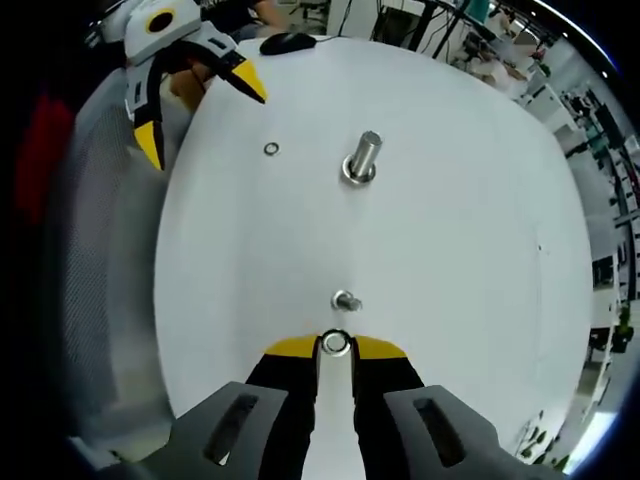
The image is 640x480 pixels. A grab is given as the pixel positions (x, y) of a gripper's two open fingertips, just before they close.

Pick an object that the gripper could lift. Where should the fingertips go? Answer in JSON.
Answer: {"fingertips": [[343, 150], [382, 167]]}

